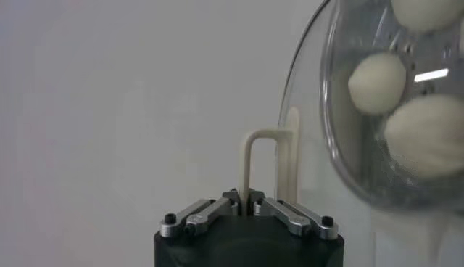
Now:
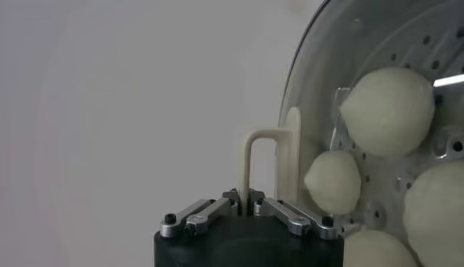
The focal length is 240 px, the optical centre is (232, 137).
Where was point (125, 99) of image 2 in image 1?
[168, 55]
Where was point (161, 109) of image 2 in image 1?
[201, 63]
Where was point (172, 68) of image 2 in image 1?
[211, 25]
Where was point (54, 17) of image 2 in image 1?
out of view
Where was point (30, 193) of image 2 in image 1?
[85, 143]
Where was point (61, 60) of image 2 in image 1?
[111, 22]
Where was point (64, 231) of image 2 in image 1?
[115, 177]
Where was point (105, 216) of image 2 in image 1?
[151, 164]
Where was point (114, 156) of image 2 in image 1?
[159, 108]
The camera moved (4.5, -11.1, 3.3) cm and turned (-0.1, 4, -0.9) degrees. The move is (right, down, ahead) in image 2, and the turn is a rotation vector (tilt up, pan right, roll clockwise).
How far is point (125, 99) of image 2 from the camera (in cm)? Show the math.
Same point in image 1: (168, 55)
Lens distortion: small
Corrected for the turn = (168, 55) rotated by (0.1, -4, 0.9) degrees = (151, 52)
Parallax in y = 52 - 99 = -47 px
Pixels from centre = 52 - 137 = -85 px
Depth = (focal length * move down - pixels from centre * move ahead) / parallax = (240 * (-11.1) - (-85) * 3.3) / (-47) = (-2664 - (-280.5)) / (-47) = -2383.5 / (-47) = 50.7 cm
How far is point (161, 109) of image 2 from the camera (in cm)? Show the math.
Same point in image 1: (201, 63)
Lens distortion: small
Corrected for the turn = (201, 63) rotated by (0.1, -4, 0.9) degrees = (185, 61)
Parallax in y = 61 - 109 = -48 px
Pixels from centre = 61 - 137 = -76 px
Depth = (focal length * move down - pixels from centre * move ahead) / parallax = (240 * (-11.1) - (-76) * 3.3) / (-48) = (-2664 - (-250.8)) / (-48) = -2413.2 / (-48) = 50.3 cm
